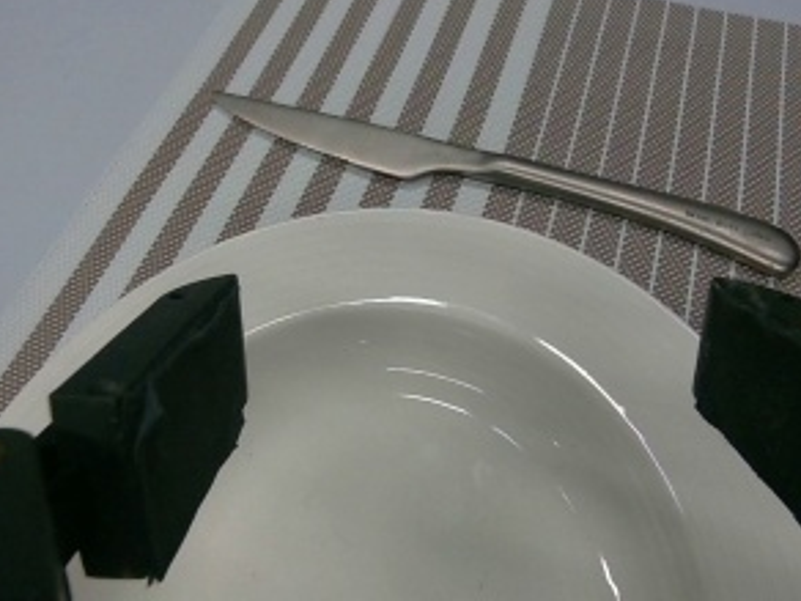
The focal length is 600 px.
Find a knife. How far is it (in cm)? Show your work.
Location: (497, 168)
Endpoints: (218, 105), (800, 254)
Apparent size = √((800 - 218)² + (254 - 105)²) = 601 px
True size ≈ 22.8 cm
Distance = focal length × true size / apparent size = 600 × 22.8 / 601 = 22.8 cm
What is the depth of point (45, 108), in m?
0.259
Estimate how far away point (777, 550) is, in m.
0.128
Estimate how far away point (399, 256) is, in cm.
17.6
